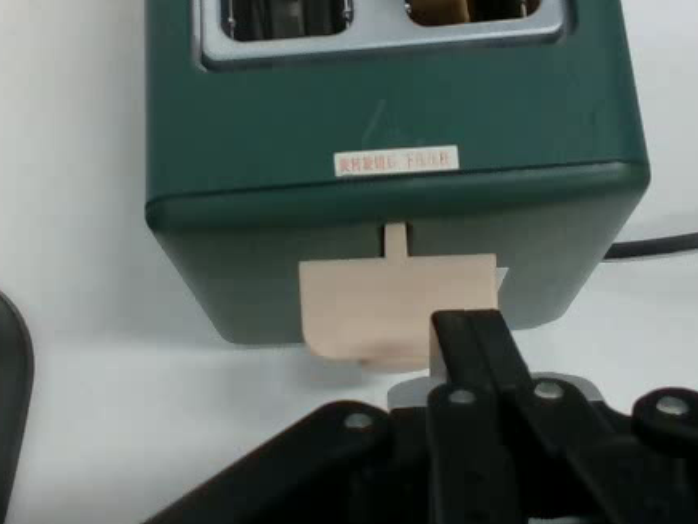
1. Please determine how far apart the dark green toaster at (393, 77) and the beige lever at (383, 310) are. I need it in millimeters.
Just about 59 millimeters.
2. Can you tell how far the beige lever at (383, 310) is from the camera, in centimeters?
24.0 centimeters from the camera.
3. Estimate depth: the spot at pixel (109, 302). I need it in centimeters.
Somewhere near 39.6 centimeters.
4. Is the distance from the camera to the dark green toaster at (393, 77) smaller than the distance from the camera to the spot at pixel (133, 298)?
yes
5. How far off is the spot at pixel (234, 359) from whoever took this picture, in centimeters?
Somewhere near 38.7 centimeters.
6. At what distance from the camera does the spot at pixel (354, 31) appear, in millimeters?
The camera is 248 millimeters from the spot at pixel (354, 31).
